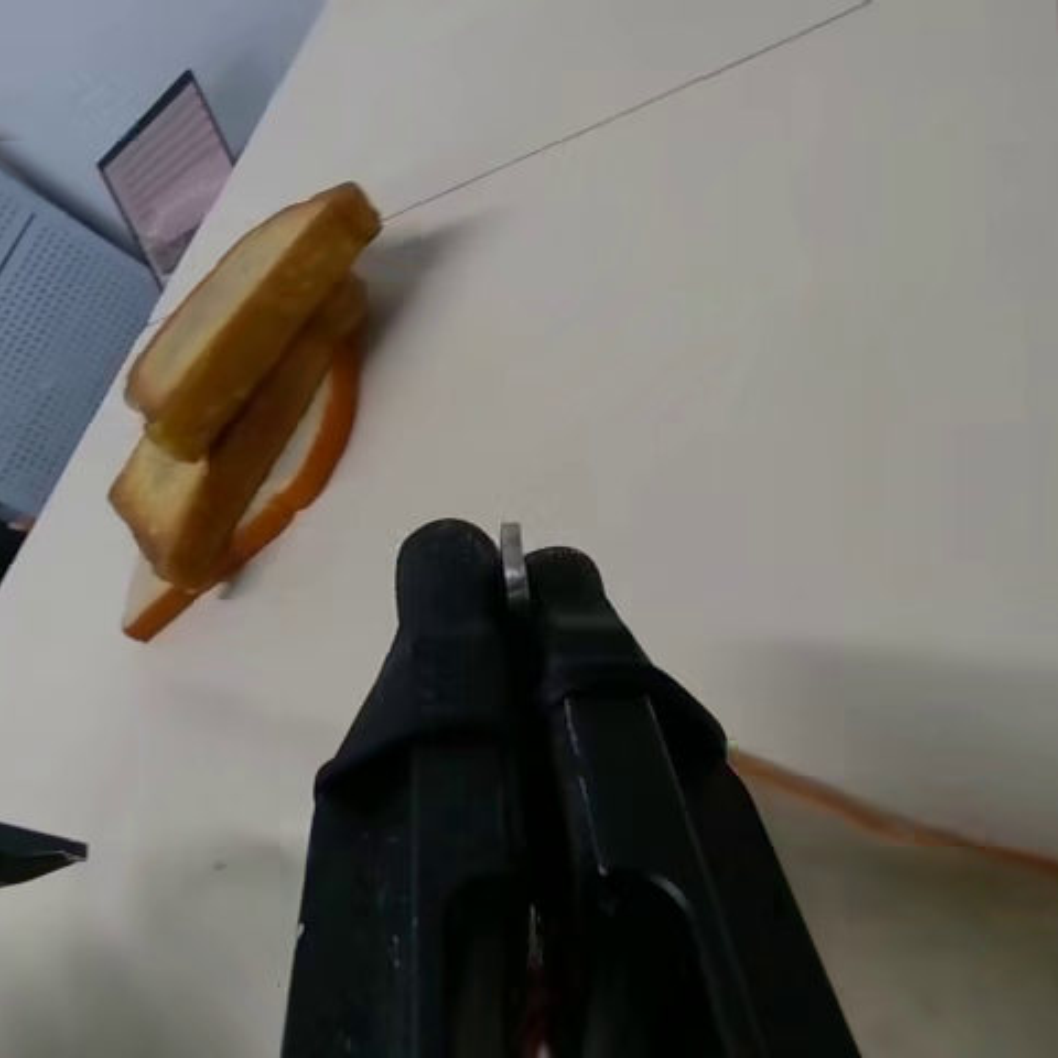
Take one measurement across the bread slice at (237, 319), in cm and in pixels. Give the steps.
Physical size ≈ 11.9 cm
Opposite edges: (150, 431), (344, 183)
Size in the image = √((344 - 150)² + (431 - 183)²) = 315 px
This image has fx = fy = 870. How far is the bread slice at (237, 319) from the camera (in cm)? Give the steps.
Distance = focal length × physical size / size in the image = 870 × 11.9 / 315 = 32.9 cm
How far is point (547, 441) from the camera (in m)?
0.23
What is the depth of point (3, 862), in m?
0.20
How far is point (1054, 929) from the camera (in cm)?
9.8
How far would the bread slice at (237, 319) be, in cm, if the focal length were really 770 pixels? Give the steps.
Distance = focal length × physical size / size in the image = 770 × 11.9 / 315 = 29.1 cm
